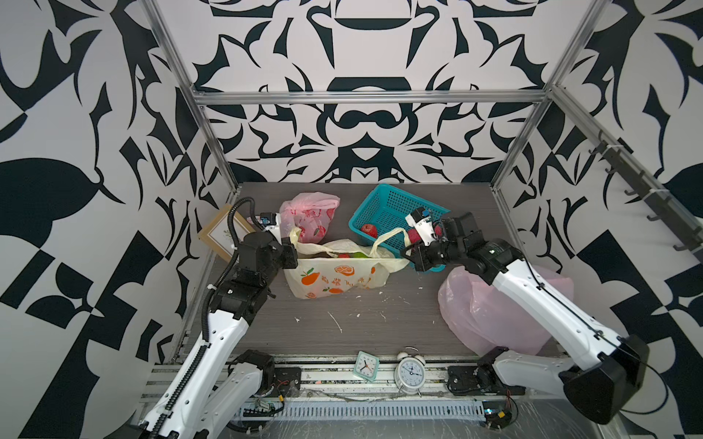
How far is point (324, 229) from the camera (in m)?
1.000
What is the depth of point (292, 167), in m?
1.194
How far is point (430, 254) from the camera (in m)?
0.652
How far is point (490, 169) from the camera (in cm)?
121.1
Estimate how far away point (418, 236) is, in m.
0.672
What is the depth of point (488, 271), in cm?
52.5
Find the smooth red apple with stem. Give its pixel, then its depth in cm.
(367, 228), 100.9 cm
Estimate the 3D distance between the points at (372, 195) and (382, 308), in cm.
41.1
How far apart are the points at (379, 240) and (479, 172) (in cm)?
73.8
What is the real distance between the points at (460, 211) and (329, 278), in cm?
40.8
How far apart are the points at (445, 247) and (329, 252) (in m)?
0.322
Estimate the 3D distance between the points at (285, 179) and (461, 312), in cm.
88.8
